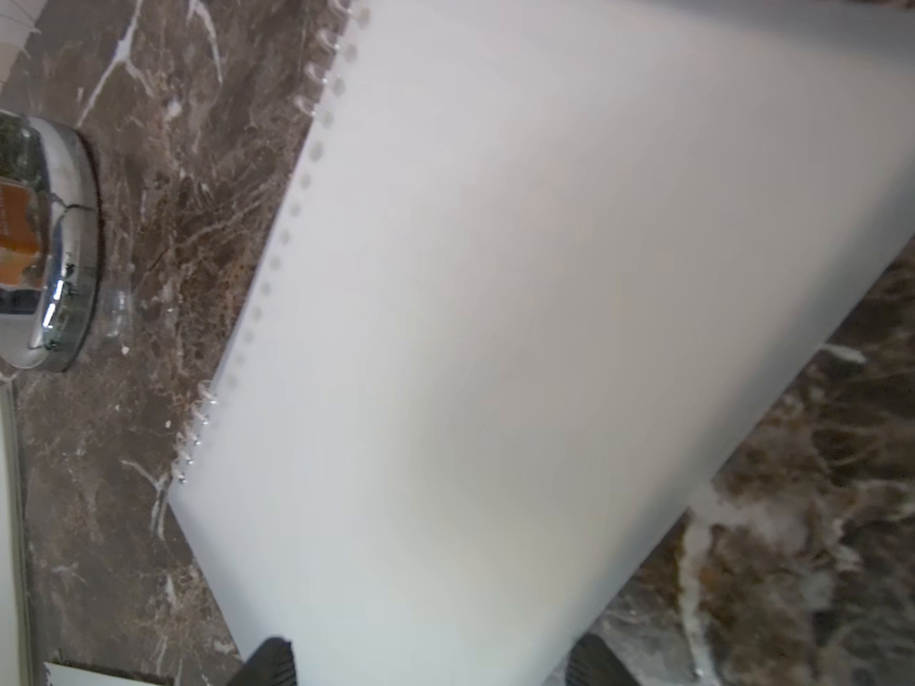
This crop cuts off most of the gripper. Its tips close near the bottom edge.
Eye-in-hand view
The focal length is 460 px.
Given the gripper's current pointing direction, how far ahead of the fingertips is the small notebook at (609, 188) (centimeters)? 5.9 centimeters
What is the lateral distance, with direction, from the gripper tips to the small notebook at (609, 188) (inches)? right 1.7 inches
